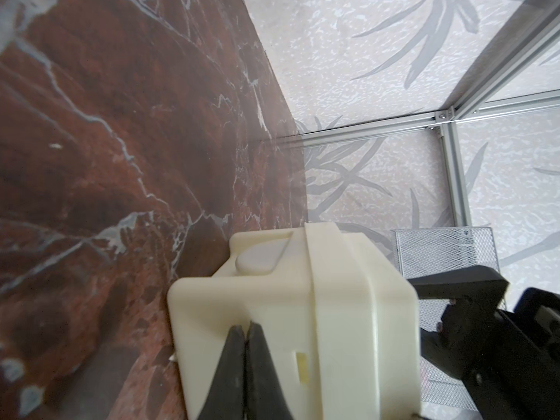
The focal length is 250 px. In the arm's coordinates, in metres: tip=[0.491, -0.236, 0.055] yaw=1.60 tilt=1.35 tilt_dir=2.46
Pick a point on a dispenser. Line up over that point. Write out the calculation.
Dispenser: pixel (292, 312)
Going straight down, the gripper lands at: (245, 337)
Gap right in the picture ≈ 0.001 m
Gap up in the picture ≈ 0.008 m
Picture right, in the arm's axes = (cos(yaw), sin(yaw)) = (cos(1.60), sin(1.60)) = (-0.029, 1.000)
Picture up, in the arm's axes = (-sin(yaw), cos(yaw)) = (-1.000, -0.029)
Move = gap right * picture right + gap up * picture up = 0.001 * (-0.029, 1.000) + 0.008 * (-1.000, -0.029) = (-0.008, 0.001) m
Target = tip + move = (0.491, -0.236) + (-0.008, 0.001) = (0.483, -0.235) m
Distance to move = sqrt((-0.008)^2 + 0.001^2) = 0.008 m
Lined up to begin with (within 0.02 m)? 0.008 < 0.02, so yes
